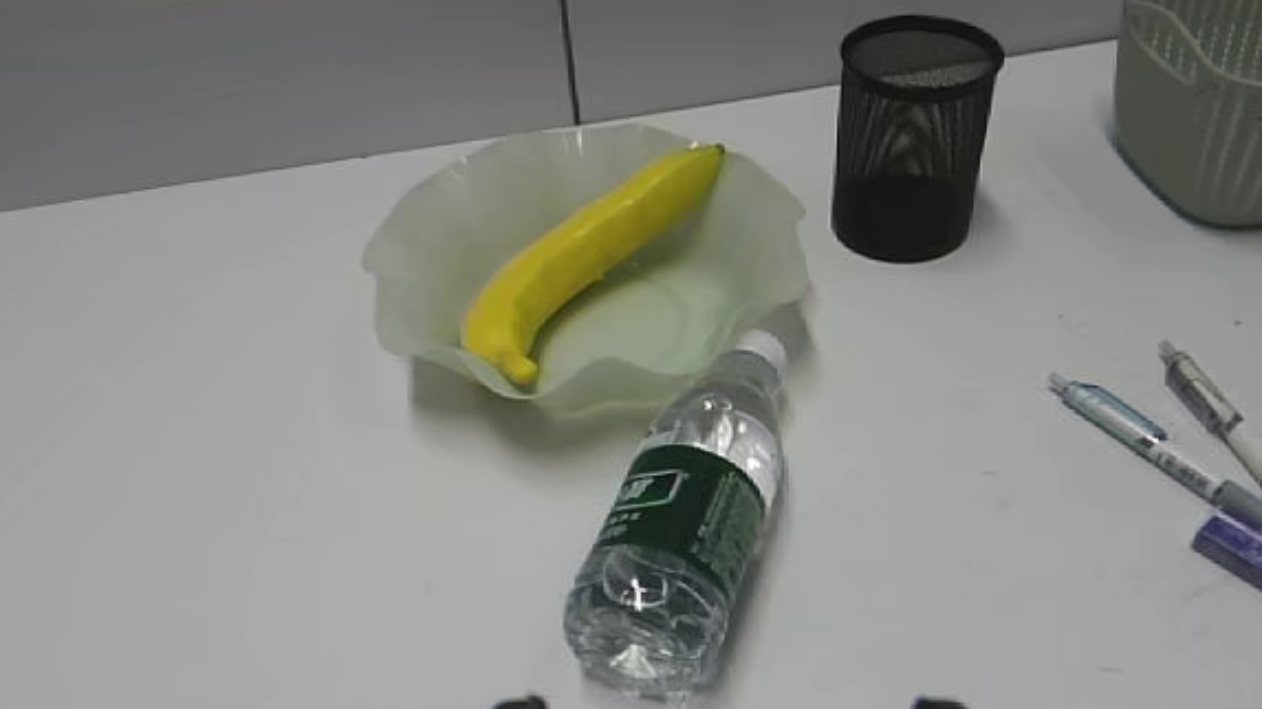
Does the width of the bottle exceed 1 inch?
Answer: Yes.
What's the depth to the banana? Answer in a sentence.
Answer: The banana sits about 22.0 inches away.
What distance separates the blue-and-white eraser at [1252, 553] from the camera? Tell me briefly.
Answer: 17.2 inches.
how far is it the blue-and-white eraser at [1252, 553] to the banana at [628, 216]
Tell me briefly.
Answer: About 13.0 inches apart.
